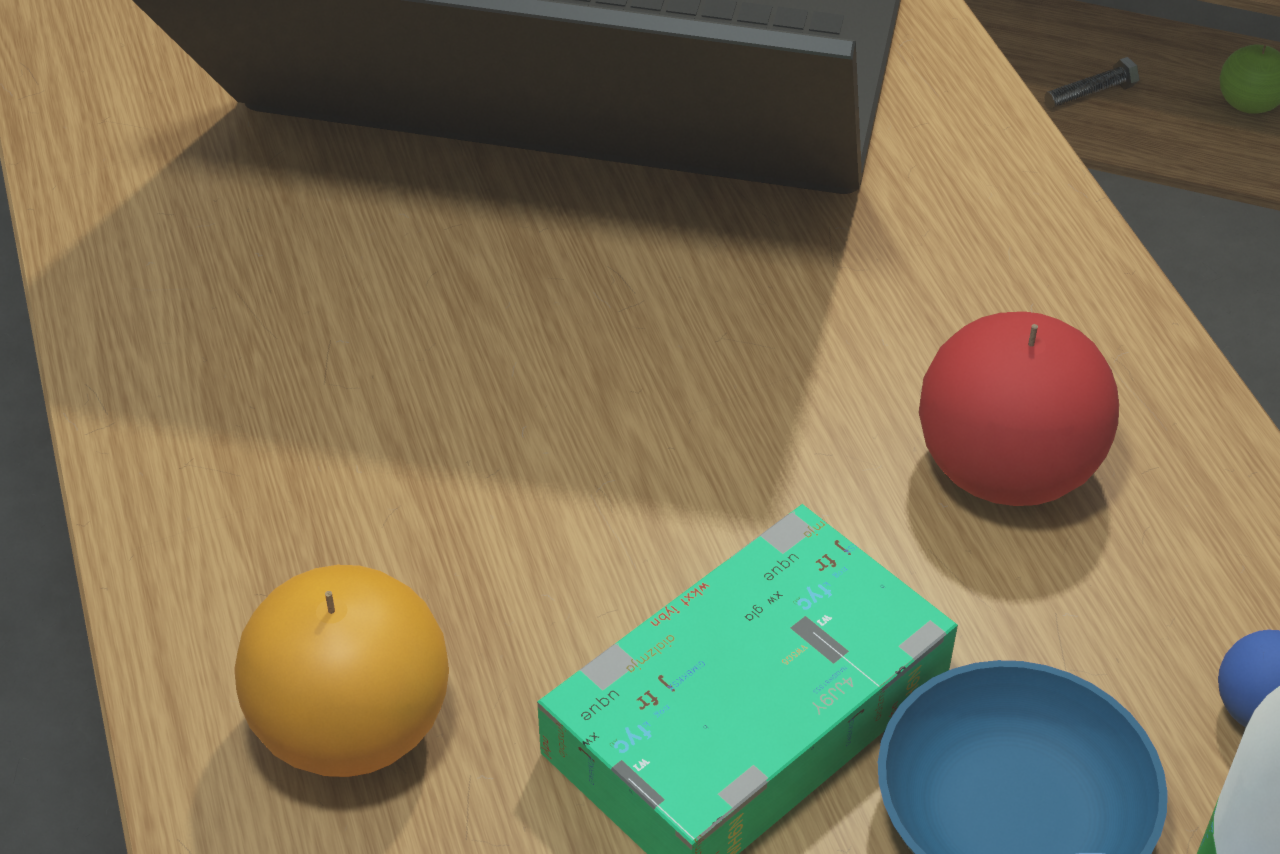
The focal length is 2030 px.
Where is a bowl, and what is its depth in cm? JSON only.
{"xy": [1020, 766], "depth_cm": 76.5}
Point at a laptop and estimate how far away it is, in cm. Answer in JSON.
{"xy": [570, 75], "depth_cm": 87.9}
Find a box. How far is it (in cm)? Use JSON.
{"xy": [744, 690], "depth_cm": 75.0}
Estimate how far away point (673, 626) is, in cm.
76.9
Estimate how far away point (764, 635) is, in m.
0.767
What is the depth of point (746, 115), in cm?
89.2
